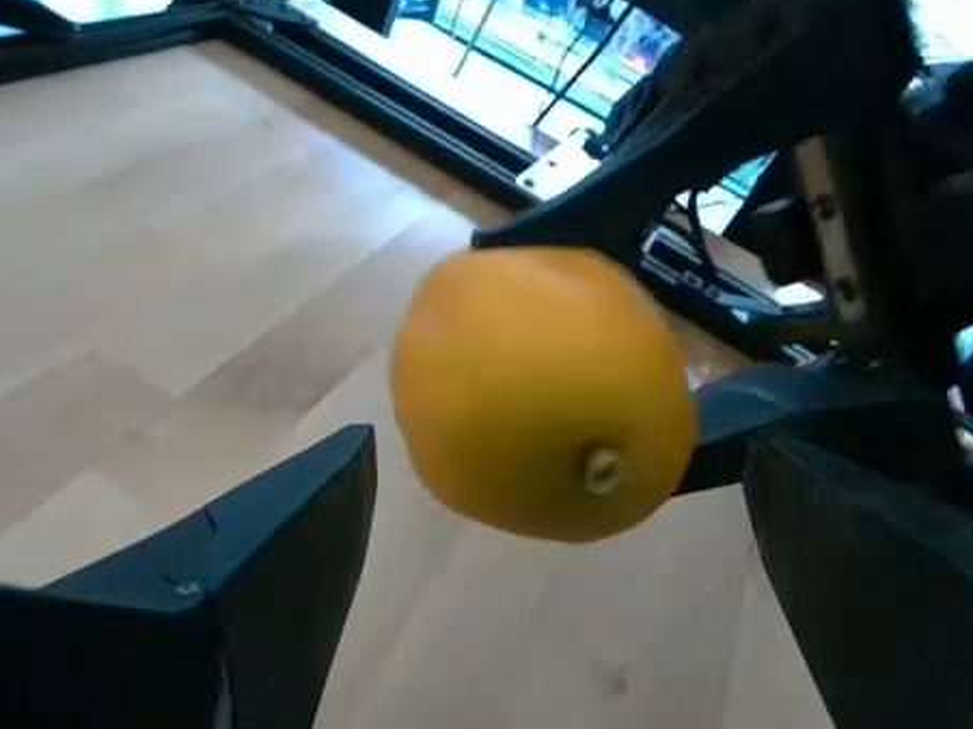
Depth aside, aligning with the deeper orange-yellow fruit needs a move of 0.0 cm to the left and 0.5 cm up.
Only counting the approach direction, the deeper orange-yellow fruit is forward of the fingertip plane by 0.9 cm.
